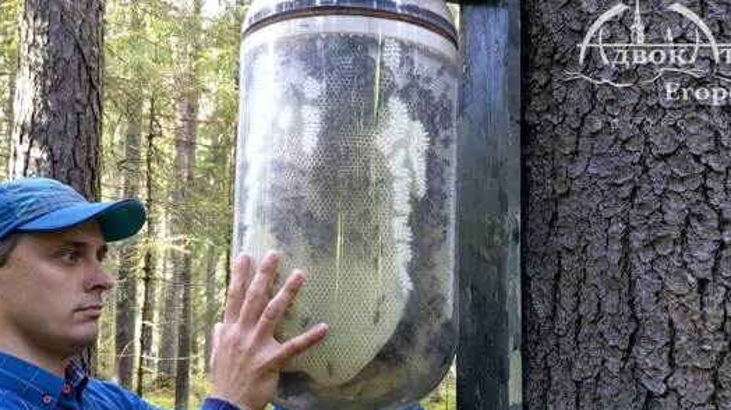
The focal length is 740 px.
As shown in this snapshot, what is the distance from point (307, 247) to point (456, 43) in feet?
1.58

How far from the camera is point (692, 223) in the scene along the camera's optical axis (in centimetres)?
116

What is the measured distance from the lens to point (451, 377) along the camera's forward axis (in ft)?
22.0

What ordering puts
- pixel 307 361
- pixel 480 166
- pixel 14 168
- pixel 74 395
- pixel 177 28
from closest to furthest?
pixel 307 361 → pixel 480 166 → pixel 74 395 → pixel 14 168 → pixel 177 28

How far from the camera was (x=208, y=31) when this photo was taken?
265 inches

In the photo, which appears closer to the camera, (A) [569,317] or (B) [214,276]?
(A) [569,317]

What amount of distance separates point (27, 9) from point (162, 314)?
8999 mm

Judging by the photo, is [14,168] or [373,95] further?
[14,168]

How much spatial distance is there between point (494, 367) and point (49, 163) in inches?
142

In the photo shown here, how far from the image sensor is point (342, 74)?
3.80ft

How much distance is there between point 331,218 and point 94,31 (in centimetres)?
392

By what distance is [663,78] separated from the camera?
3.98 feet

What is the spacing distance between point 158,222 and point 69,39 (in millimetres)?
4275

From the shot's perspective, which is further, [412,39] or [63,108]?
[63,108]

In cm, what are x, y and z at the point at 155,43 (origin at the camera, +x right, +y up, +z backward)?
(-185, 142, -652)

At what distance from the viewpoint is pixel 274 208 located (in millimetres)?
1155

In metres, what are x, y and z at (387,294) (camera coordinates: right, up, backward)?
(0.03, -0.14, -1.12)

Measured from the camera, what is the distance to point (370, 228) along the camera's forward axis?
113 cm

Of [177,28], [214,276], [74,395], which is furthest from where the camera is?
[214,276]

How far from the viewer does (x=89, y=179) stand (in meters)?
4.38

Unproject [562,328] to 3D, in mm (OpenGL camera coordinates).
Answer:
(331, -207, -1247)

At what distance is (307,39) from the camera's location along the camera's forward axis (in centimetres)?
117

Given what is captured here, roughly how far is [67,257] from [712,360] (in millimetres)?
1328
